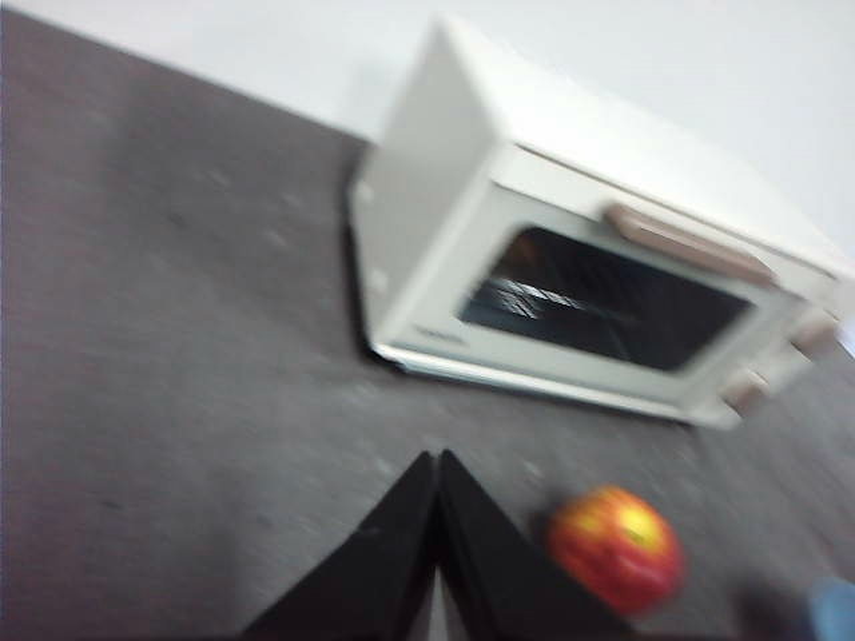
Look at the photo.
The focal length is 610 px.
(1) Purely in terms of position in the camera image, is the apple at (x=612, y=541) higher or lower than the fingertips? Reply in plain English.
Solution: The apple at (x=612, y=541) is lower in the camera image.
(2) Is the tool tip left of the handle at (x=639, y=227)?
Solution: yes
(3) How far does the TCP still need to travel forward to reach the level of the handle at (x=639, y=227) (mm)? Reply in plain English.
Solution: The gripper's remaining advance to be level with the handle at (x=639, y=227) is 234 millimetres.
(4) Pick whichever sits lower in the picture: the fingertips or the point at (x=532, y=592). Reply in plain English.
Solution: The point at (x=532, y=592) is lower in the picture.
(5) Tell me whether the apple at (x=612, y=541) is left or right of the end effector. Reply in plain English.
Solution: To line up with the apple at (x=612, y=541), the gripper must shift right.
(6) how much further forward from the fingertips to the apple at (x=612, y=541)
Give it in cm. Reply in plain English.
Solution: Moving straight along its axis, the tool tip reaches the level of the apple at (x=612, y=541) after 18.5 centimetres.
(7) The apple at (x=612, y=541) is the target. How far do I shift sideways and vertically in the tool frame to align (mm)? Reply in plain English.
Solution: The alignment correction needed for the apple at (x=612, y=541) in the gripper frame is 101 millimetres right and 175 millimetres down.
